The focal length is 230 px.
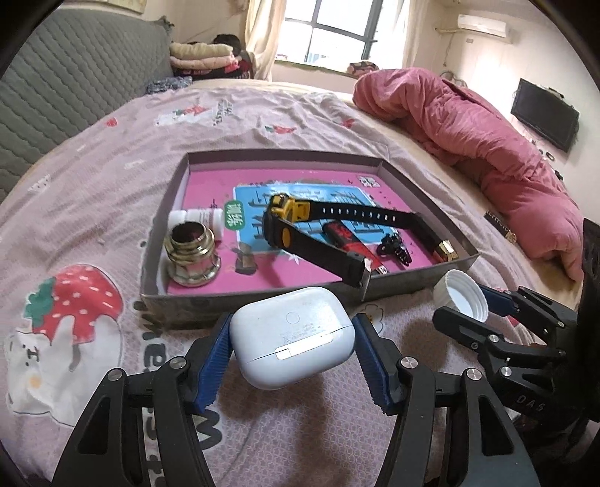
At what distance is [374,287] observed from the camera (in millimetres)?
159

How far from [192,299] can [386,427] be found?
5.81 inches

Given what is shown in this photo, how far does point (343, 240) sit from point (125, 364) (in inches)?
7.75

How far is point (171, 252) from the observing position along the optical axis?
144mm

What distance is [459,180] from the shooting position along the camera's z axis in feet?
1.773

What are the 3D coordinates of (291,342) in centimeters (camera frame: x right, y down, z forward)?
(-0.2, 3.7, 9.7)

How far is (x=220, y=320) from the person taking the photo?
4.11 inches

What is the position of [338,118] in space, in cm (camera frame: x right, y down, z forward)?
(12.9, -42.4, 60.6)

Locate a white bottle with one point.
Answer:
[198, 217]

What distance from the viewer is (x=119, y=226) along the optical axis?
18.9cm

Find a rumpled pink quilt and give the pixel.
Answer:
(487,150)

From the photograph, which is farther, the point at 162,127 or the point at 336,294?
the point at 162,127

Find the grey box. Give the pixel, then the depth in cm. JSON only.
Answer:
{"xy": [206, 307], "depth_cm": 12.8}

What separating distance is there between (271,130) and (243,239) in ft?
1.148

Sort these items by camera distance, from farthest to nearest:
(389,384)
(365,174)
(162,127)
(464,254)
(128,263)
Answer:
(162,127), (365,174), (464,254), (128,263), (389,384)

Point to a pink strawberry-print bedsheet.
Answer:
[93, 187]

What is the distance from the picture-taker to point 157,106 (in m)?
0.508

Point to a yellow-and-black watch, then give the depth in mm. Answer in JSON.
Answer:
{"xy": [300, 209], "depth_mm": 207}

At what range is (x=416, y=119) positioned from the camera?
2.259 feet

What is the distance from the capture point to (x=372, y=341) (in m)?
0.091

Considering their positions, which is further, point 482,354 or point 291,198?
point 291,198

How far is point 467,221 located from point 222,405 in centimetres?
42.1

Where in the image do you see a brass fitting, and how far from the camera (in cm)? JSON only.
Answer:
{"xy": [191, 254], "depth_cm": 14.7}
